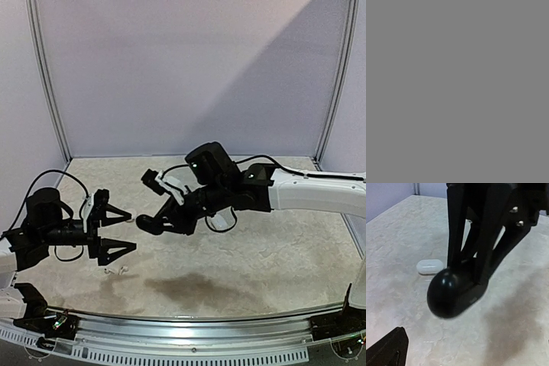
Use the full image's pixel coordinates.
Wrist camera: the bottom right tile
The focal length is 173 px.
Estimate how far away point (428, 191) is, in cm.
89.6
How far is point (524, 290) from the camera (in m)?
0.383
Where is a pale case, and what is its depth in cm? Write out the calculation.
Pixel: (429, 266)
Edges: (416, 267), (443, 267)
Size in pixels = 443 - 416 = 27 px
True size ~ 6.6 cm
Depth = focal length * true size / size in pixels = 173 * 6.6 / 27 = 42.3 cm
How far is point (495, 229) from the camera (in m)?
0.133
